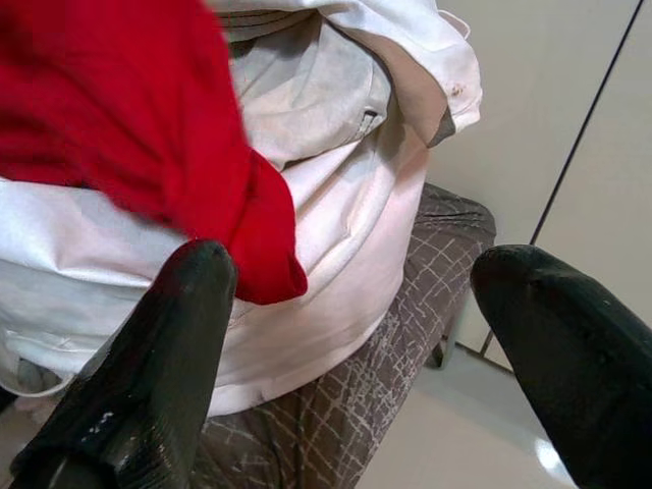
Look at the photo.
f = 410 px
Q: distance camera pixel (x=382, y=345)
A: about 359mm
Q: Compute the depth of pixel (x=2, y=238) in camera coordinates.
A: about 176mm
Q: Quick one: pixel (x=162, y=106) nearer the lens than pixel (x=264, y=148)?
A: yep
Q: Estimate the depth separation of pixel (x=577, y=83) relative to pixel (x=17, y=388).
A: about 71mm
Q: So how far is pixel (x=264, y=148) from pixel (x=139, y=357)?
A: about 173mm
Q: Estimate, in the real 3D scene, the distance from pixel (x=577, y=83) to pixel (x=17, y=388).
A: about 518mm
Q: How far is it from pixel (x=162, y=106) over to pixel (x=2, y=238)?
A: about 91mm
